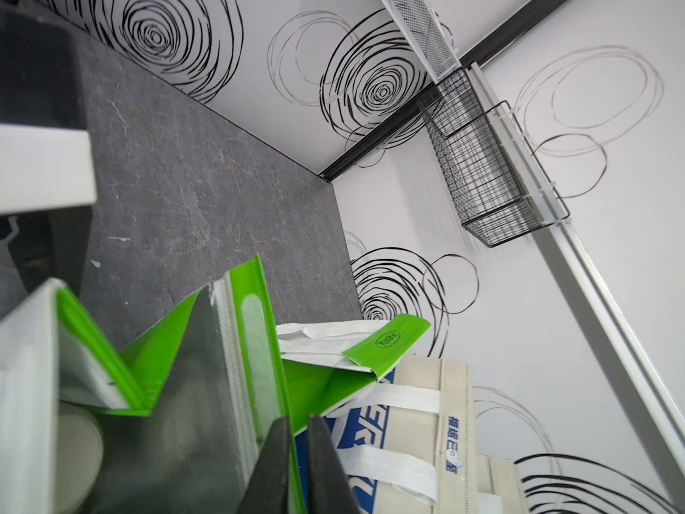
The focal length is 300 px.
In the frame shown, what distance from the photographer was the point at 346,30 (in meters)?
0.62

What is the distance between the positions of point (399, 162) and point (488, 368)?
50.2 cm

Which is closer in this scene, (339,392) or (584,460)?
(339,392)

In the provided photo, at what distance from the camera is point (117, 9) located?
467mm

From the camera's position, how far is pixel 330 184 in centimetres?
91.0

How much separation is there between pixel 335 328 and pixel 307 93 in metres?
0.59

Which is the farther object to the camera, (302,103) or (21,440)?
(302,103)

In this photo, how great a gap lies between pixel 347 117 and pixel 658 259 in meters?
0.63

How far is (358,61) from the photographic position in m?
0.68

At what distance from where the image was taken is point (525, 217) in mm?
600

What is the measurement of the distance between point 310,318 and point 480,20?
67.2 centimetres

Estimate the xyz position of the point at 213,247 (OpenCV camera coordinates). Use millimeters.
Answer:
(-212, -14, 468)

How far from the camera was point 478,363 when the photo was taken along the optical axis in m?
0.65

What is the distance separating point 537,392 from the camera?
23.02 inches

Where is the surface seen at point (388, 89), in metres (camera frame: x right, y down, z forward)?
(0.105, -0.380, 0.762)

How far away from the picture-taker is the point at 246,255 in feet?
1.71

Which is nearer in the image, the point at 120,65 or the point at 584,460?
the point at 120,65

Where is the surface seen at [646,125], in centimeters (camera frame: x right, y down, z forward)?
(48.6, -19.9, 57.3)

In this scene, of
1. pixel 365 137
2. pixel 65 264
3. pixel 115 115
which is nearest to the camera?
pixel 65 264

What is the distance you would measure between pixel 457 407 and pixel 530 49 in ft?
2.33

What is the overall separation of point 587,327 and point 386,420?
1.364ft

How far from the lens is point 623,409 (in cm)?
52.2

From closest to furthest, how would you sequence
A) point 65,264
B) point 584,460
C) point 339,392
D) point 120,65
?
point 65,264
point 339,392
point 120,65
point 584,460
